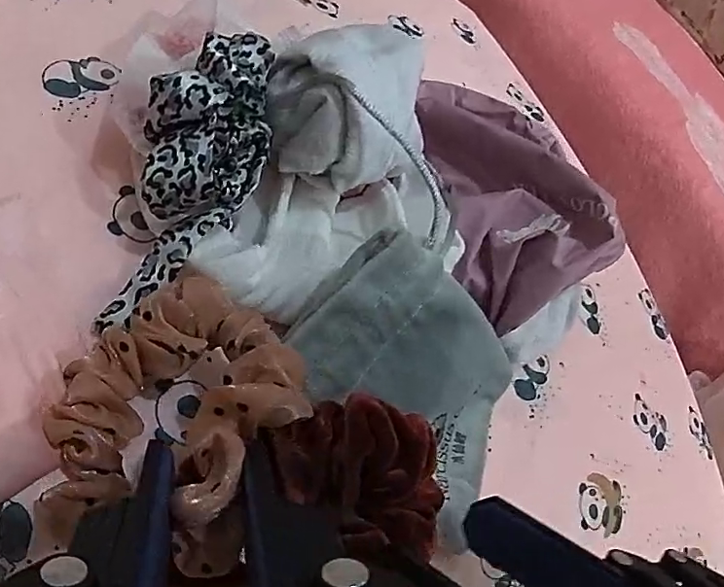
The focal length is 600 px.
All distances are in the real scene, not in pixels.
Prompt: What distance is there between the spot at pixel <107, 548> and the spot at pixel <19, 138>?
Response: Looks like 14.5 cm.

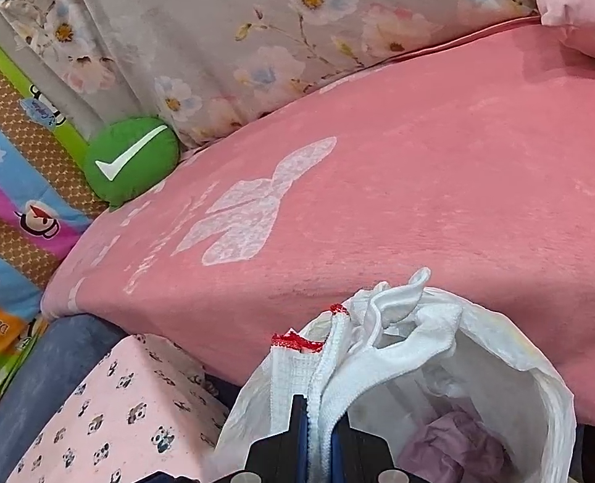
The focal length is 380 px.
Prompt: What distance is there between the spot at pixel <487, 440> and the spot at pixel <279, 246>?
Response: Looks like 29.3 cm.

